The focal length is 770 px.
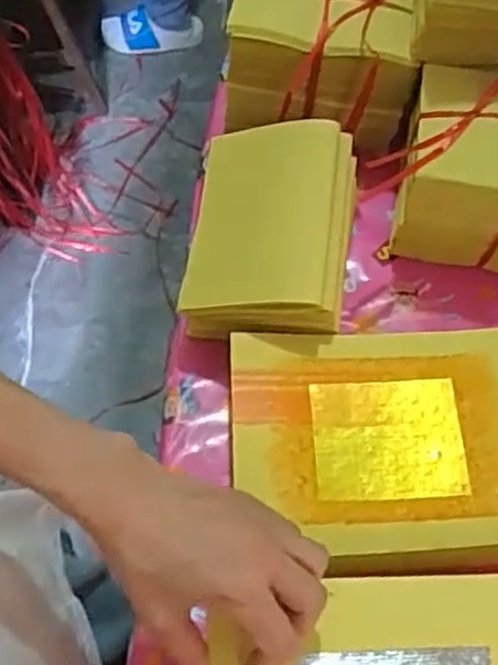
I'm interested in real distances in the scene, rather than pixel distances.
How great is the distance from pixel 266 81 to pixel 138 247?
923mm

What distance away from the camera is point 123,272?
153.4cm

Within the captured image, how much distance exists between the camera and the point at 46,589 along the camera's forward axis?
0.526m

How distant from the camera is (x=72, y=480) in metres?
0.382

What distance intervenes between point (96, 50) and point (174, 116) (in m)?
0.293

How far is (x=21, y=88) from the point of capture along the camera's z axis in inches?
52.72

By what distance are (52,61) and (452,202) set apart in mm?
1210

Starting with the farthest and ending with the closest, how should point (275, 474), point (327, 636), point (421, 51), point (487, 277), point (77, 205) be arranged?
1. point (77, 205)
2. point (487, 277)
3. point (421, 51)
4. point (275, 474)
5. point (327, 636)

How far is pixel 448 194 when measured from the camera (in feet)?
1.915

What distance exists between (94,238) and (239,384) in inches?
41.31

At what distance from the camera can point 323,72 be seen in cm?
64.1

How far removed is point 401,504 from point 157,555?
20.8cm

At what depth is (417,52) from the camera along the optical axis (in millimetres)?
604

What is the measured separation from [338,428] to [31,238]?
1.114 meters

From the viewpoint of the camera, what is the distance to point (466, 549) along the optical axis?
520 millimetres

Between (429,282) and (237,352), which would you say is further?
(429,282)

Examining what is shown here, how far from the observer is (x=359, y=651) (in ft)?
1.451

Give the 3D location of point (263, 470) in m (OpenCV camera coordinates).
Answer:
(0.011, 0.094, 0.538)

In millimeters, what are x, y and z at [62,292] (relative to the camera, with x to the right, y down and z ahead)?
(-363, -80, 1511)

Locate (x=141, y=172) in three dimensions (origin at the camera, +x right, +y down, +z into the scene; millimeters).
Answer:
(-224, -336, 1597)

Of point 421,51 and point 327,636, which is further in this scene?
point 421,51

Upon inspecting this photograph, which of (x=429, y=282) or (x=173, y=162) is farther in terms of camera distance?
(x=173, y=162)

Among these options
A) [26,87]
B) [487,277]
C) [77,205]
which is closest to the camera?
[487,277]
